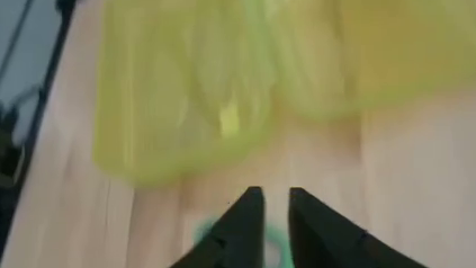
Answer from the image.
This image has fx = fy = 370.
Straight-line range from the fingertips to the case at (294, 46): 212 mm.
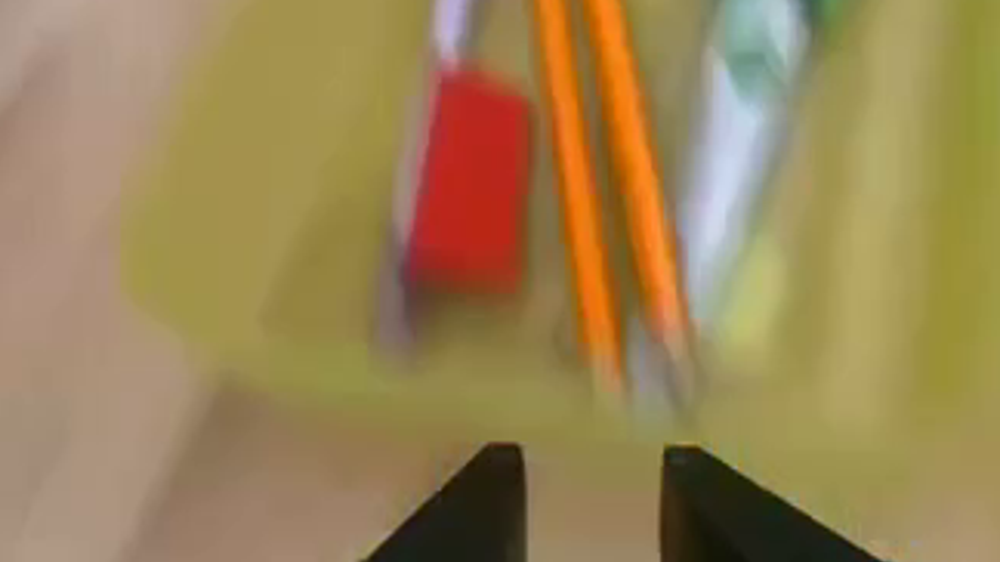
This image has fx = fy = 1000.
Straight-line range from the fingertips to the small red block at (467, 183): 92 mm.
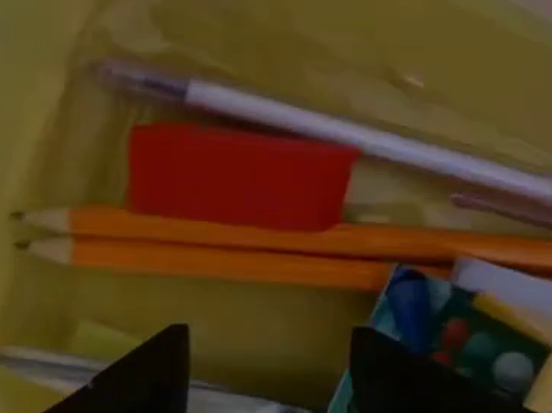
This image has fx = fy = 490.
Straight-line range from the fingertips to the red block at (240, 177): 40 mm.
